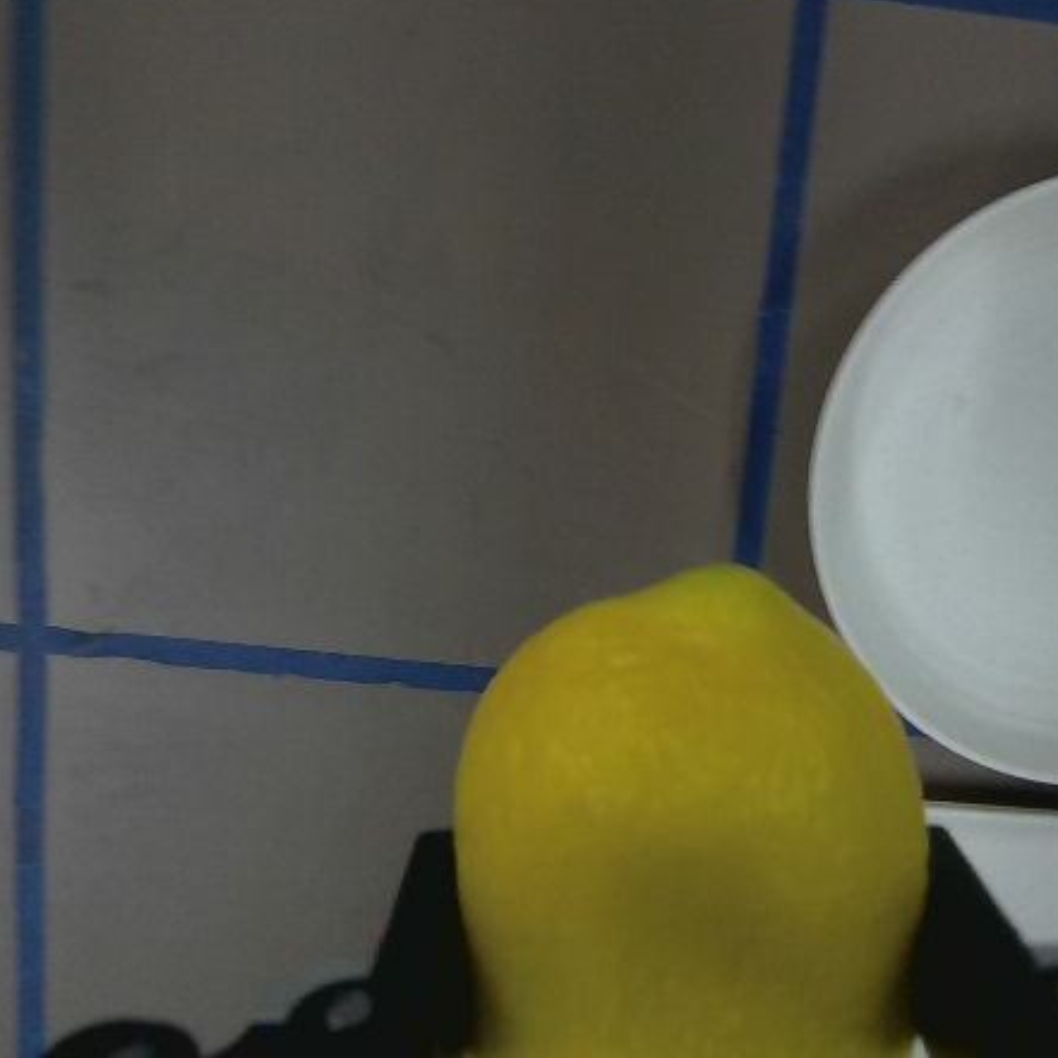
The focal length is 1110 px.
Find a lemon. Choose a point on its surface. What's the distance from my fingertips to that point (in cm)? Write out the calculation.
Where the fingertips would meet: at (682, 891), depth ≈ 16.0 cm
Lemon: at (692, 840), depth ≈ 12.8 cm
Forward = object depth − fingertip depth = 12.8 − 16.0 = -3.2 cm
Right of the fingertips ≈ -0.1 cm
Down from the fingertips ≈ -1.8 cm
Total distance = √(forward² + right² + down²) = √((-3.2)² + (-0.1)² + (-1.8)²) = 3.7 cm
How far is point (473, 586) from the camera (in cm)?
37.7
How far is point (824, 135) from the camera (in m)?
0.352
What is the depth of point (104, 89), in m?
0.342
